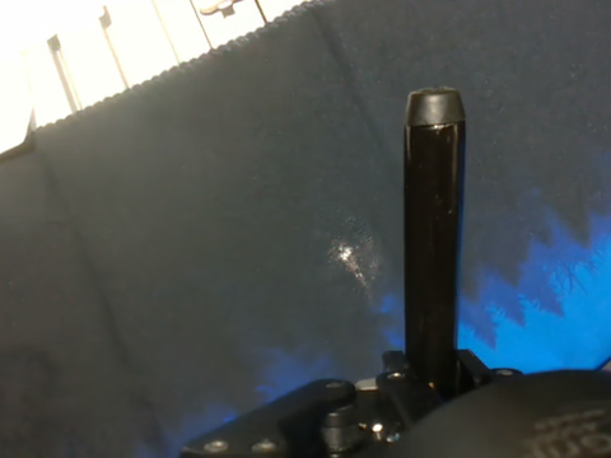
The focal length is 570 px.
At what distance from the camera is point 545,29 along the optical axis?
40.5 centimetres

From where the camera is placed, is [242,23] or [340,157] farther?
[242,23]

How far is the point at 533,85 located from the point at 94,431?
39.1 centimetres

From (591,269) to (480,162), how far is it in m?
0.102

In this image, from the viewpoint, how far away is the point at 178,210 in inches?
16.69

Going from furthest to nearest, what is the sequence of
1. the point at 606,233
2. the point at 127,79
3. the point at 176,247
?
the point at 127,79
the point at 176,247
the point at 606,233

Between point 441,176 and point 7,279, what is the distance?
399 millimetres

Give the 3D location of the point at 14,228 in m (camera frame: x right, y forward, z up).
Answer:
(-0.216, 0.441, 0.000)

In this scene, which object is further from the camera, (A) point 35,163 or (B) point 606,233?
(A) point 35,163

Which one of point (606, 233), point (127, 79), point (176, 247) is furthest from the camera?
point (127, 79)

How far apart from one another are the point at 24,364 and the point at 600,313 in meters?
0.400

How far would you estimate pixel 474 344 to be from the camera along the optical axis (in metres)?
0.380

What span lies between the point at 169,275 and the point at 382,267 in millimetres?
152

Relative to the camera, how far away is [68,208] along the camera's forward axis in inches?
17.21

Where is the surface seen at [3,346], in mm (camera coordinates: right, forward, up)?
(-218, 429, -85)

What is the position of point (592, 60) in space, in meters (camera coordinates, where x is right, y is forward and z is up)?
(0.201, 0.397, 0.118)

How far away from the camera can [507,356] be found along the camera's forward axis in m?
0.376

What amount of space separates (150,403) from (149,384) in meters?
0.013

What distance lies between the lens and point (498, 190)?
393mm

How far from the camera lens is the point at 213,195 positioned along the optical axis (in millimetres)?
422

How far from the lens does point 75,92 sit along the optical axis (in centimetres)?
45.2

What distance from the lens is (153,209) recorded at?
427 millimetres

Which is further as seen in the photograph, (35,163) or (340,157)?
(35,163)
